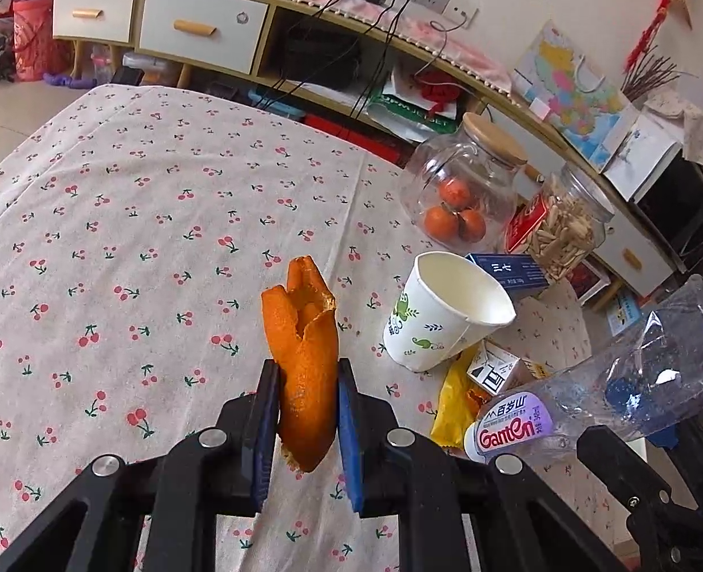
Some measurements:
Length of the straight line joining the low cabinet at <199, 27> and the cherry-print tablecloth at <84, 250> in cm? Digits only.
77.8
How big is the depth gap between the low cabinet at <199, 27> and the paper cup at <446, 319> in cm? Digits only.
42.9
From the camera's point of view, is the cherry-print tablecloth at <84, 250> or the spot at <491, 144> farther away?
spot at <491, 144>
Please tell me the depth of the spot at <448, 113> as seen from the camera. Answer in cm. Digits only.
80.2
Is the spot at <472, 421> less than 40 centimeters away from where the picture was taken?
yes
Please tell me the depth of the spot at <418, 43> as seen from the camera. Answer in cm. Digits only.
67.2
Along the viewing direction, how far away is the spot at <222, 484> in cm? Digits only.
6.4
